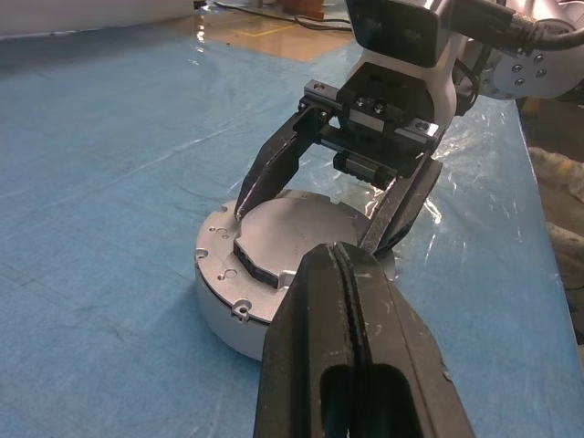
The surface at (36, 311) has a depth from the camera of 0.16 metres.
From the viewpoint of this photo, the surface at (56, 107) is 0.34 metres away.
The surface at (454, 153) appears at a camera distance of 0.36 metres.
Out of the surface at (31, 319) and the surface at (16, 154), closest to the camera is the surface at (31, 319).
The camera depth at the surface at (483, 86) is 0.23 metres.
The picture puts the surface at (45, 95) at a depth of 0.36 metres.
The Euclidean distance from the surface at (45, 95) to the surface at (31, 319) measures 0.30 metres.
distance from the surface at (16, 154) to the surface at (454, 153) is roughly 0.38 metres
